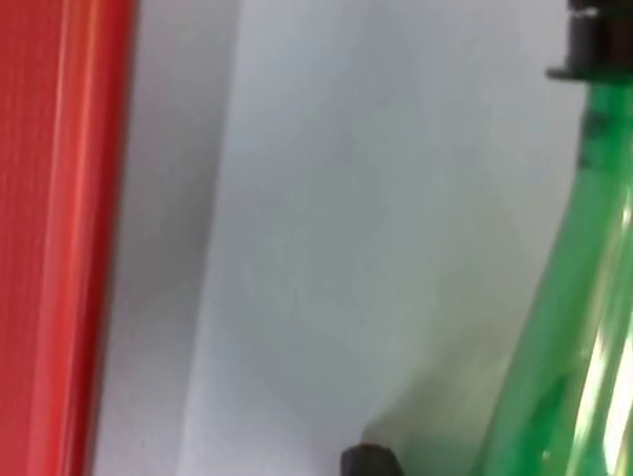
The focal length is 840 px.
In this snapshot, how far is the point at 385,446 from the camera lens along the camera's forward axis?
0.121m

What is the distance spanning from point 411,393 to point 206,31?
57mm

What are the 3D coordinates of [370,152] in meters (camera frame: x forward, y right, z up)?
(0.113, 0.007, 0.011)

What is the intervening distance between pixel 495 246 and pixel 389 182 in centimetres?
1.7

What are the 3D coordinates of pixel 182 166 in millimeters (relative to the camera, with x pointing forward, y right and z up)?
(113, -18, 10)

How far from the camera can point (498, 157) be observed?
112 mm

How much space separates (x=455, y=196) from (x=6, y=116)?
59 mm

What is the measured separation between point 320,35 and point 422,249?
0.103 feet

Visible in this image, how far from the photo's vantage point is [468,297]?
0.116 m

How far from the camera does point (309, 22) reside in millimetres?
109

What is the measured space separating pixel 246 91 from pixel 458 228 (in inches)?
1.33

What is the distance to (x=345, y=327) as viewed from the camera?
4.64 inches

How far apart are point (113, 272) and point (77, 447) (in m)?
0.027

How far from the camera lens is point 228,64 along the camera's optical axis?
0.362ft

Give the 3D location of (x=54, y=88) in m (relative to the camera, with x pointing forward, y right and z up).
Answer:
(0.107, -0.033, 0.019)

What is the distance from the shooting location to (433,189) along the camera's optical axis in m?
0.113

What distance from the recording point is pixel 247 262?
11.6 centimetres

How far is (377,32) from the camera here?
4.30 inches
